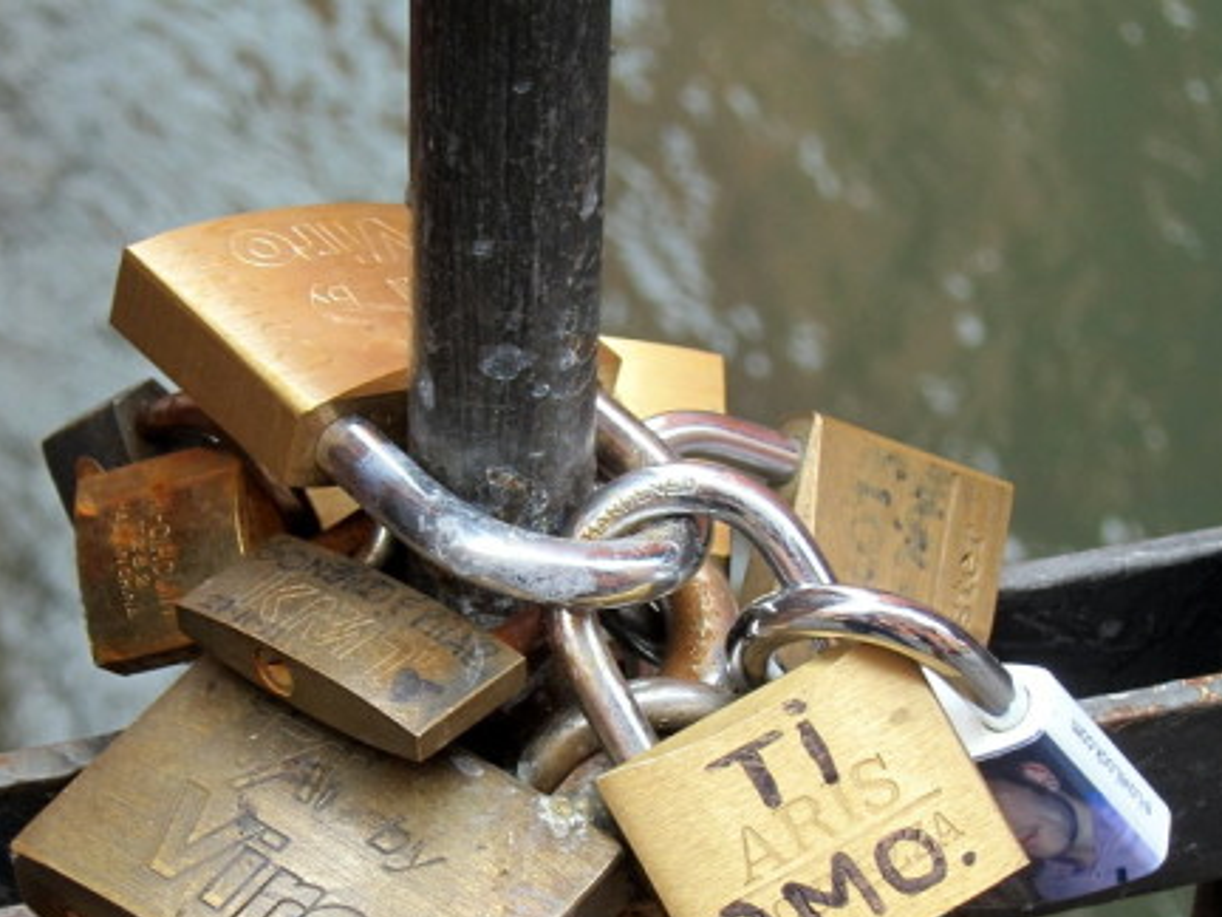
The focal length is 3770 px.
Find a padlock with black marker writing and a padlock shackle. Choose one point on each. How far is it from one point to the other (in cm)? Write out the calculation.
Padlock with black marker writing: at (790, 782), depth ≈ 42.3 cm
Padlock shackle: at (499, 539), depth ≈ 42.0 cm
Offset in the image plane ≈ 4.2 cm
Depth offset = 42.3 − 42.0 = 0.3 cm
Straight-line distance = √(offset in the image plane² + depth offset²) = √(4.2² + 0.3²) = 4.2 cm
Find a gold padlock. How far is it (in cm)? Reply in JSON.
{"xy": [321, 892], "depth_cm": 41.8}
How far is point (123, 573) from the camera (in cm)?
45.7
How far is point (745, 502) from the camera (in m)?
0.43
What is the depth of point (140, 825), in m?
0.42
